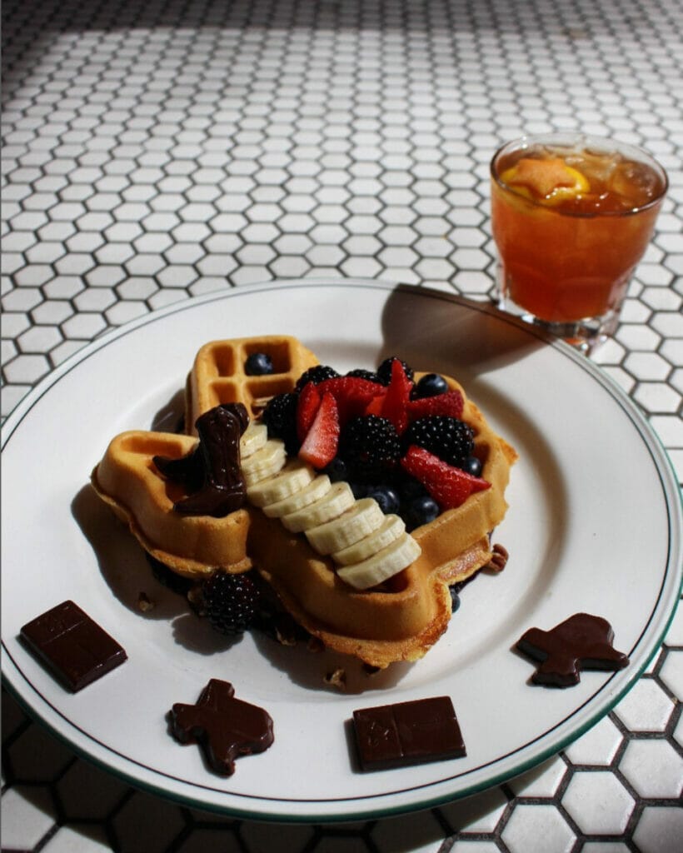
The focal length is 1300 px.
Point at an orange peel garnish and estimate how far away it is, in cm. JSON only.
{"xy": [545, 180], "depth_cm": 60.8}
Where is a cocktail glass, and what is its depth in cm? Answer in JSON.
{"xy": [572, 229], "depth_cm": 59.7}
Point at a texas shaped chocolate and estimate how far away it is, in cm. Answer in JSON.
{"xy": [571, 650], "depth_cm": 46.4}
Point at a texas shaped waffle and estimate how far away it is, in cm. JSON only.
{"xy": [289, 551], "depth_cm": 50.3}
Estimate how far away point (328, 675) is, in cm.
48.1
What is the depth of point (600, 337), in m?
0.644
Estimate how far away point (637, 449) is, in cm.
54.2
